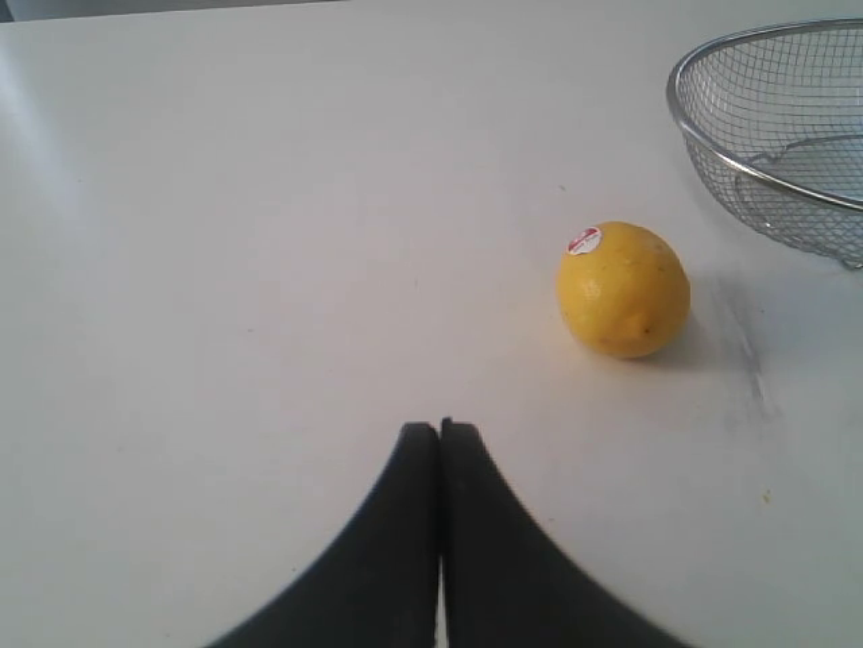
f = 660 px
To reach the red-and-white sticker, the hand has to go right.
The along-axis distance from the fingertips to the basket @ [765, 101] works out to 339 millimeters.
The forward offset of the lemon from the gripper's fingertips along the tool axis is 152 millimeters.
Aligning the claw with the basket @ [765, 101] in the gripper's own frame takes 210 millimeters right and 37 millimeters up.
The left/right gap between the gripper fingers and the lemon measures 76 millimeters right.
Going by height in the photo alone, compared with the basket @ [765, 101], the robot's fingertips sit lower.
